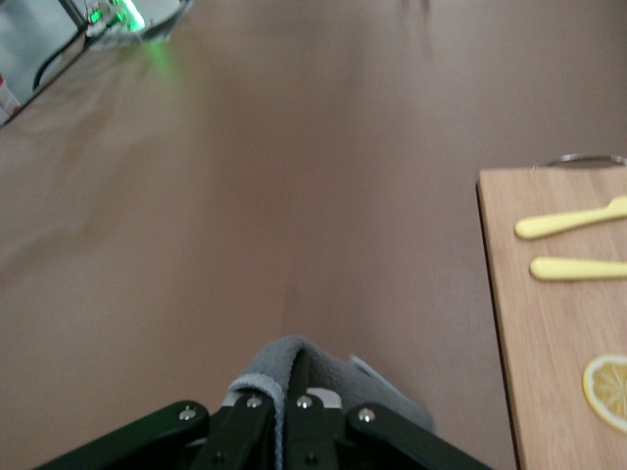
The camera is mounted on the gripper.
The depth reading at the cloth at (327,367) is 0.170 m.
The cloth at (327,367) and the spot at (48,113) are 0.836 m apart.
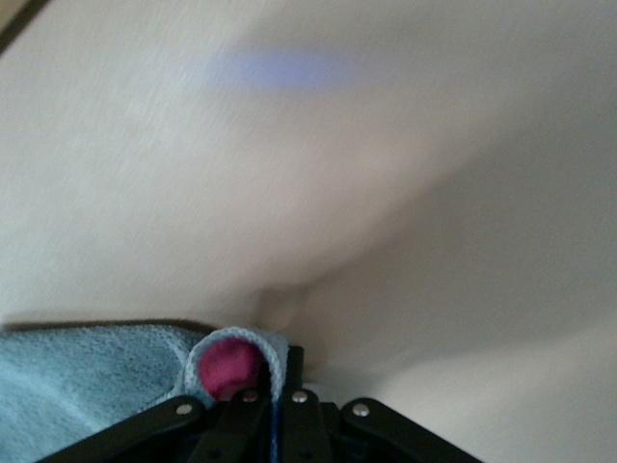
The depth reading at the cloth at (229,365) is 0.128 m.
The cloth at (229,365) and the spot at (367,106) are 0.098 m apart.
